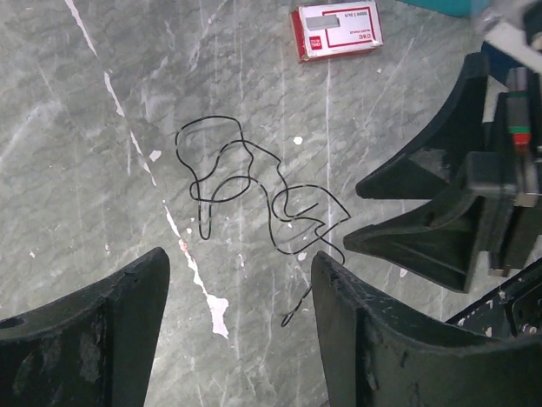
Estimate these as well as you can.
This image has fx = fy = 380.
From the fingertips, the distance to the red-and-white box at (335, 28) comes to 22 centimetres.
